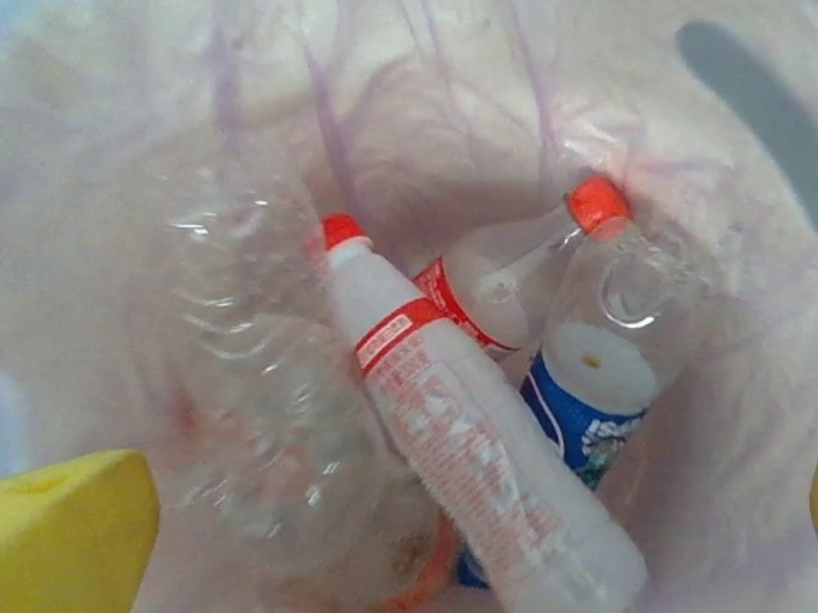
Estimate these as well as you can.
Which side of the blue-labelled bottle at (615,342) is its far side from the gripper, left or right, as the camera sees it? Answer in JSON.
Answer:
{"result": "right"}
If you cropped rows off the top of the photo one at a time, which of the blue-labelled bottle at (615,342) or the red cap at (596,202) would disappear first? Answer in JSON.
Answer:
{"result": "the red cap"}
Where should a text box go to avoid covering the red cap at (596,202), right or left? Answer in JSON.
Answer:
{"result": "left"}
